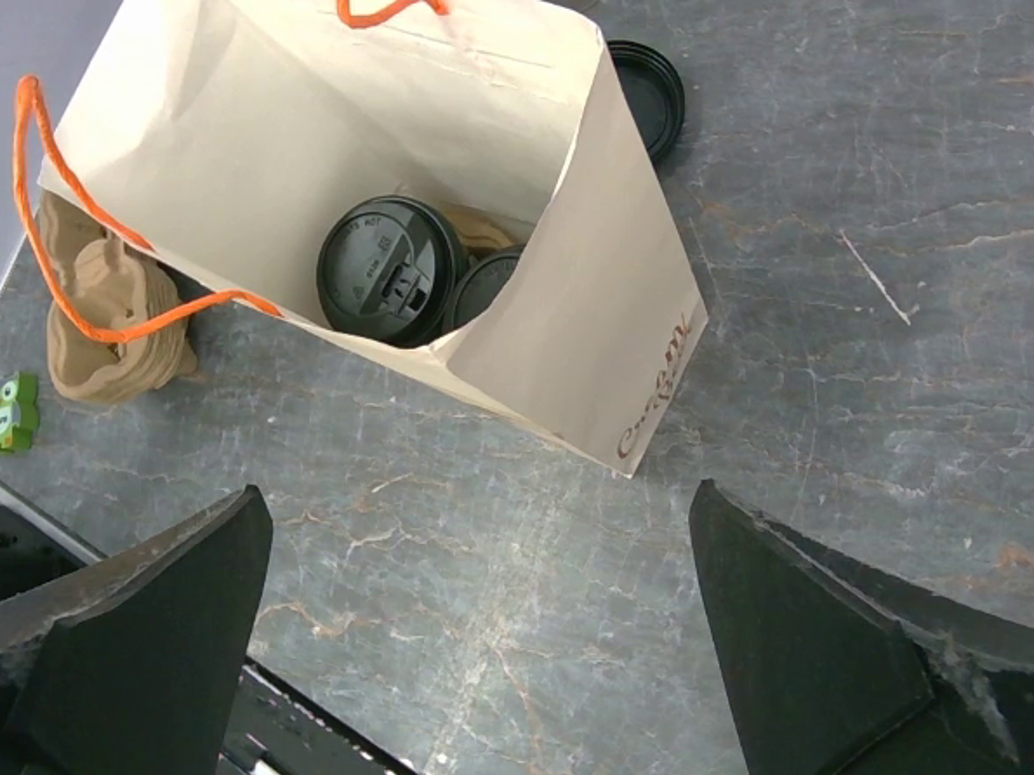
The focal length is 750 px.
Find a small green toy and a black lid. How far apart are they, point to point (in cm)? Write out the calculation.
Small green toy: at (11, 412), depth ≈ 66.7 cm
Black lid: at (395, 259), depth ≈ 41.4 cm
Gap in the image plane ≈ 38.4 cm
Depth gap = 66.7 - 41.4 = 25.3 cm
Distance = sqrt(gap in the image plane^2 + depth gap^2) = sqrt(38.4^2 + 25.3^2) = 46.0 cm
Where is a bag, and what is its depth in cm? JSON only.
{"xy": [258, 117], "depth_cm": 37.2}
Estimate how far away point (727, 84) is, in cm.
48.7
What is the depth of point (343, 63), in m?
0.350
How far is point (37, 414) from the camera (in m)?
0.680
